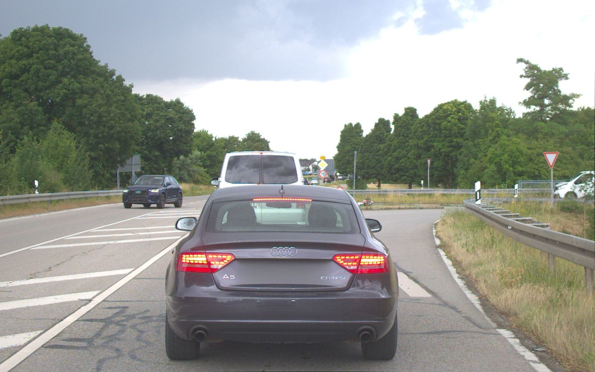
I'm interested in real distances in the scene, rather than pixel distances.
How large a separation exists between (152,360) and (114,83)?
220 ft

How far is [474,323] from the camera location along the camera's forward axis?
10.9m

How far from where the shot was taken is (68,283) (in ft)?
47.3

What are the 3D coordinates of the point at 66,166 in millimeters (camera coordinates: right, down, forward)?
(-12907, -854, 59835)

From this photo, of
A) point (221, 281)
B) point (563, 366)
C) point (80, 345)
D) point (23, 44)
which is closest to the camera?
point (221, 281)

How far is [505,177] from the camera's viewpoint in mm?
72282

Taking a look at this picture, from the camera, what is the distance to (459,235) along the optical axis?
2475cm

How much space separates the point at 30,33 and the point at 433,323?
232ft

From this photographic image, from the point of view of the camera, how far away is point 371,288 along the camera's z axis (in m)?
7.55

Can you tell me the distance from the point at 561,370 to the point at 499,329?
2.23 m

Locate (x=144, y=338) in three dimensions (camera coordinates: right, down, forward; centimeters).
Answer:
(-140, 144, 987)

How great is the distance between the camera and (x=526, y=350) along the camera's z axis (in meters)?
9.16

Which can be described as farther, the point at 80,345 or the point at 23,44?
the point at 23,44

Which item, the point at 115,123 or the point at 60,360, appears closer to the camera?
the point at 60,360

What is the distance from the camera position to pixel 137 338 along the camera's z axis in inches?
387

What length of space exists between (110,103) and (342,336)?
66500mm

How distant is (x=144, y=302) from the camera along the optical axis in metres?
12.5

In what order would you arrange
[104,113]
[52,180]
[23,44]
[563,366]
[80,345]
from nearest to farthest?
[563,366]
[80,345]
[52,180]
[104,113]
[23,44]

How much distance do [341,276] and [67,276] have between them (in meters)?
8.63

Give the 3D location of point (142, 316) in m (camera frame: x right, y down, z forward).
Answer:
(-1.62, 1.42, 11.24)

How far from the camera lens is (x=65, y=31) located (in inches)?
2947

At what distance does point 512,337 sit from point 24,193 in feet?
131

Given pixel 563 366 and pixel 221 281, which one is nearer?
pixel 221 281
